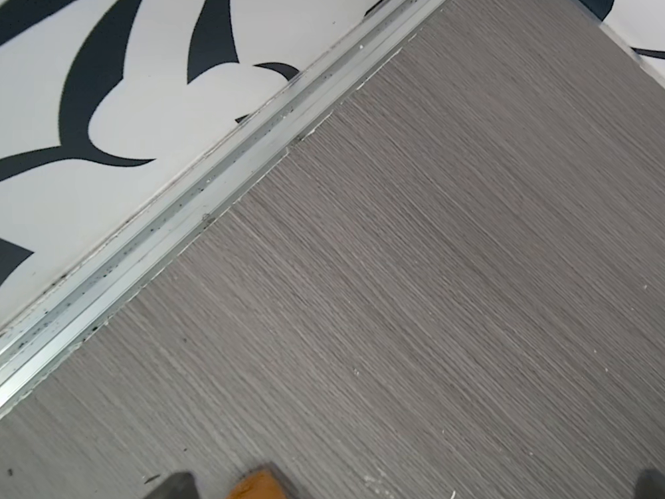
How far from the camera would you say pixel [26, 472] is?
The depth is 301 millimeters.
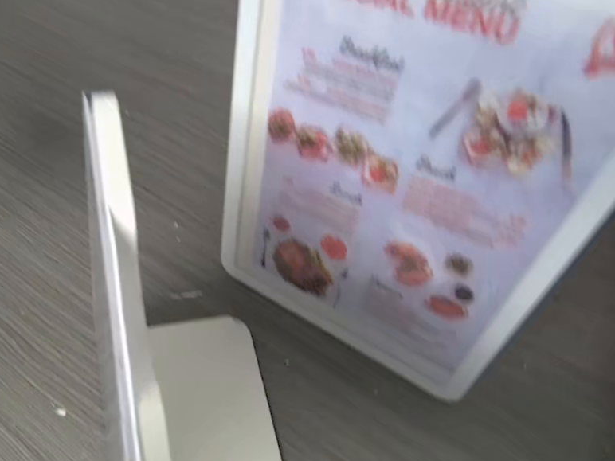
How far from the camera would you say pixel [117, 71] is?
The depth is 486 millimeters.
